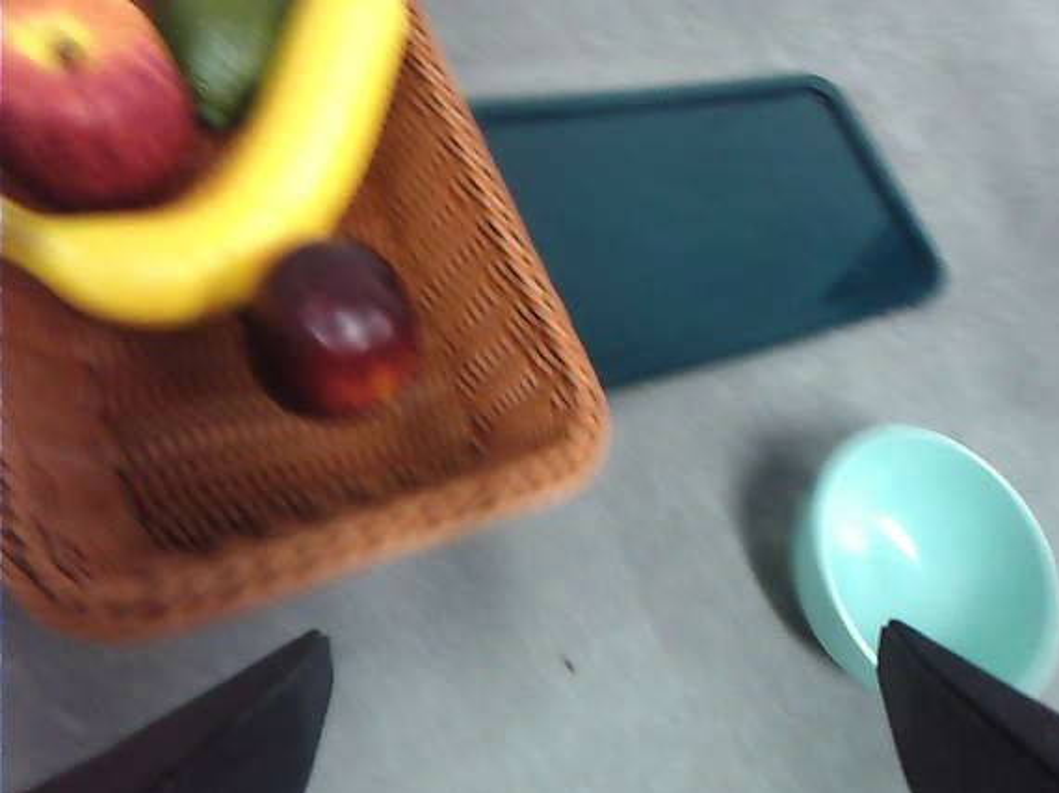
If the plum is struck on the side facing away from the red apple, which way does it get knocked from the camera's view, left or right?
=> left
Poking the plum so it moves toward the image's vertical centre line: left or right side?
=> left
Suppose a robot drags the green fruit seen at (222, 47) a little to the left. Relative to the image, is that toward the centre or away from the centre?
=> away from the centre
